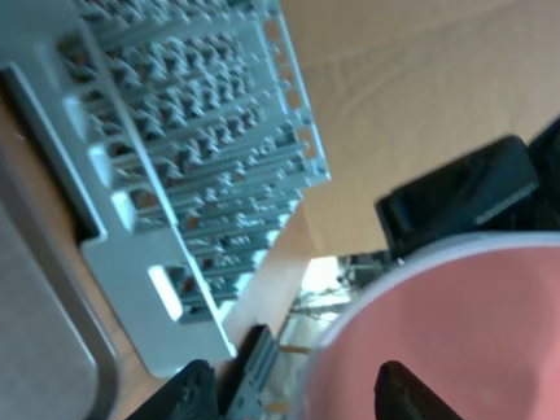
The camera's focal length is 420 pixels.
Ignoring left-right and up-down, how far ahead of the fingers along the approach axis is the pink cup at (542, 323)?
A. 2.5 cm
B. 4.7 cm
A. 2.5 cm

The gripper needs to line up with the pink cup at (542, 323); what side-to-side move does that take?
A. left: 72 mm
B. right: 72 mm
B. right: 72 mm

